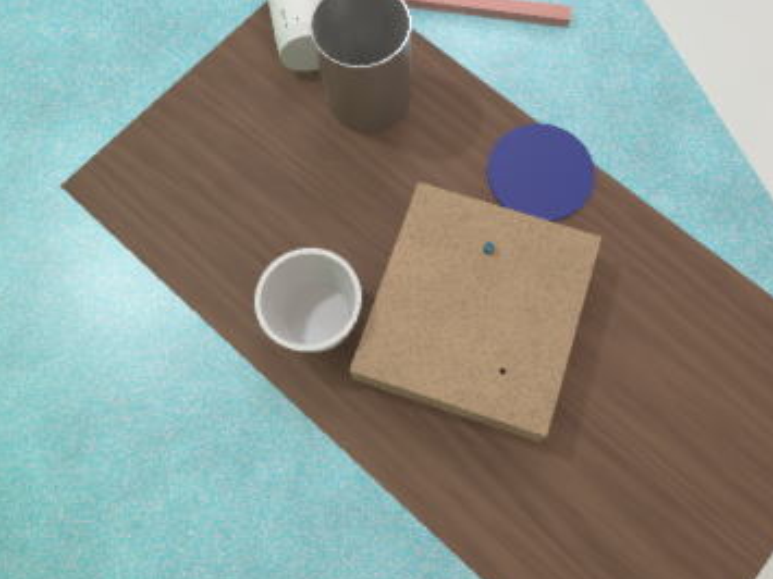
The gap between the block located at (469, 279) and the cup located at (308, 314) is 0.9 centimetres.
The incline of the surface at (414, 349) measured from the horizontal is 0°.
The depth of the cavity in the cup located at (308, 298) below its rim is 5.4 centimetres.
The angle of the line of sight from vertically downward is 17°.
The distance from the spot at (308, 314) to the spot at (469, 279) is 14.2 centimetres.
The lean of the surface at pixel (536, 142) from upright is 90°.
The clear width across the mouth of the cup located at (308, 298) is 7.6 centimetres.
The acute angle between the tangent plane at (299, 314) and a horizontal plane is 2°.
